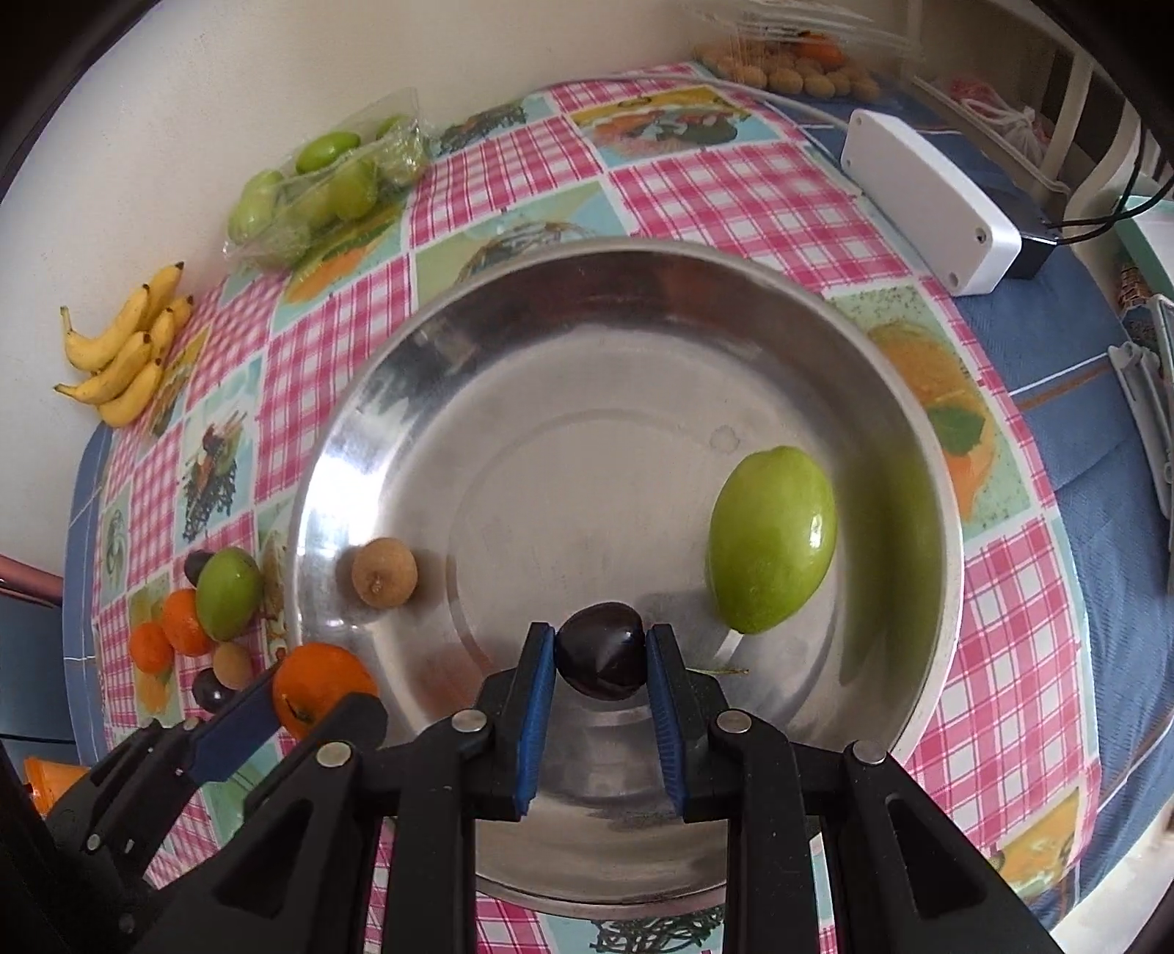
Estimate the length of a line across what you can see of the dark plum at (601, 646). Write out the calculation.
Real span ≈ 2.7 cm
Endpoints: (601, 603), (601, 700)
Span in the image = 700 - 603 = 97 px
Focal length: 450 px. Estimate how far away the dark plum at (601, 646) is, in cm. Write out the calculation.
Distance = focal length · real span / span in the image = 450 · 2.7 / 97 = 12.5 cm
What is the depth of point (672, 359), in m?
0.17
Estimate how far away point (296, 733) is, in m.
0.10
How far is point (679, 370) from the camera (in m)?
0.16
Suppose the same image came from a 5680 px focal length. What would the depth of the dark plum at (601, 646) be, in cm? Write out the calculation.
Distance = focal length · real span / span in the image = 5680 · 2.7 / 97 = 158.1 cm
